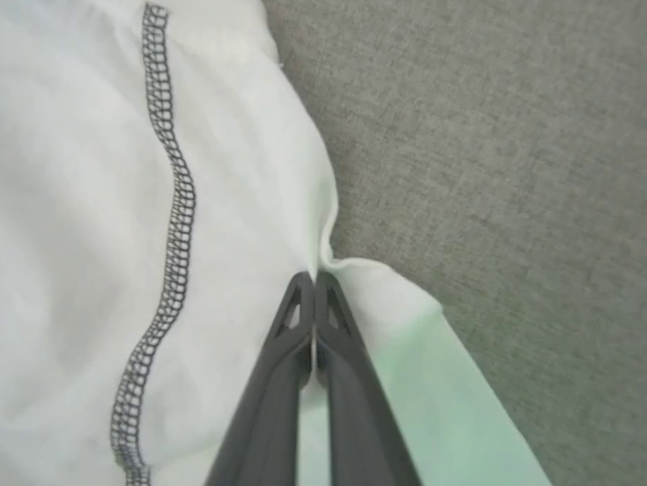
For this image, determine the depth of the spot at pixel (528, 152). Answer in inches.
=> Somewhere near 4 inches.
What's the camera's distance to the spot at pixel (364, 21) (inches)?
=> Looks like 5 inches.
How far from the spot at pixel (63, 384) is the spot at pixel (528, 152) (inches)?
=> I get 7 inches.
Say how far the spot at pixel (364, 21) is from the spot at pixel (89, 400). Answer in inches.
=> Close to 6 inches.
